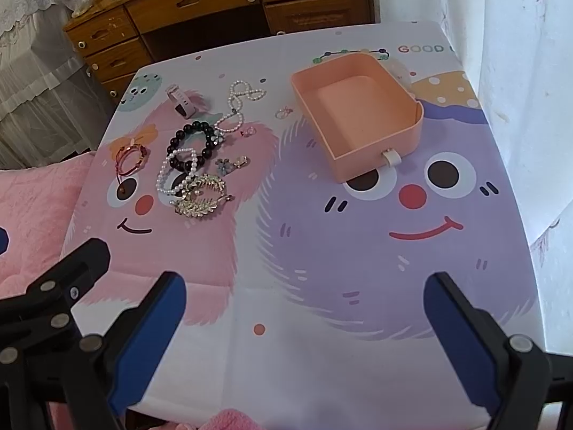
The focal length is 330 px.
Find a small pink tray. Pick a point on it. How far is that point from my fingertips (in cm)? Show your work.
Where the fingertips would meet: at (307, 274), depth ≈ 12.9 cm
Small pink tray: at (361, 114), depth ≈ 44.4 cm
Ahead = object depth − fingertip depth = 44.4 − 12.9 = 31.5 cm
Right of the fingertips ≈ 7.7 cm
Down from the fingertips ≈ -13.4 cm
Distance = √(ahead² + right² + down²) = √(31.5² + 7.7² + (-13.4)²) = 35.1 cm
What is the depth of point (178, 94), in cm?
48.1
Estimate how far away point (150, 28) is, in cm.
100.3
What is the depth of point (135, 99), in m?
0.59
